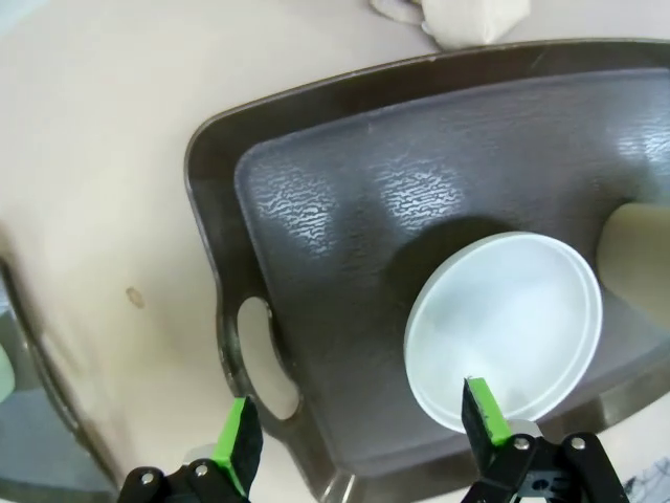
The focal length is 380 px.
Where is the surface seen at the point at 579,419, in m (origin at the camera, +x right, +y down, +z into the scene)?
(0.222, 0.141, 0.263)

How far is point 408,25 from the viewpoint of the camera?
0.195 meters

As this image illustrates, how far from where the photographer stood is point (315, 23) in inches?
7.45

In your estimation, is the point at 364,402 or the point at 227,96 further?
the point at 364,402

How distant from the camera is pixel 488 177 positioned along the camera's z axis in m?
0.219

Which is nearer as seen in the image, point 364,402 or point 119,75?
point 119,75

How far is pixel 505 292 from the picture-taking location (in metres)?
0.211

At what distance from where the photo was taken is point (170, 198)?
0.204 meters

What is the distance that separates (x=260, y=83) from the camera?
0.632 ft

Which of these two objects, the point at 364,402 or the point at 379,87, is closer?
the point at 379,87

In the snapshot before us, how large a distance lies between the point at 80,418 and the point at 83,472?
2.67 inches

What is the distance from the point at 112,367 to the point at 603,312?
1.247 ft

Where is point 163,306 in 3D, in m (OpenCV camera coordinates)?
(-0.103, 0.029, 0.220)

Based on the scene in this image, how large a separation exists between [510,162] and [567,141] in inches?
2.19

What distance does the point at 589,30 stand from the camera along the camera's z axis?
0.669 ft

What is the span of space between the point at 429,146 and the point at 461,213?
4.6 cm

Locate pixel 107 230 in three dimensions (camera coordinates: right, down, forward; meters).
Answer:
(-0.135, -0.018, 0.204)

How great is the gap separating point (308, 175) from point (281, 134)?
2.7 cm

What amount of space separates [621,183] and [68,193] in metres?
0.395

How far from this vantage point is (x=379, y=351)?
0.240 metres

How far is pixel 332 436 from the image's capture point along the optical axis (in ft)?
0.829
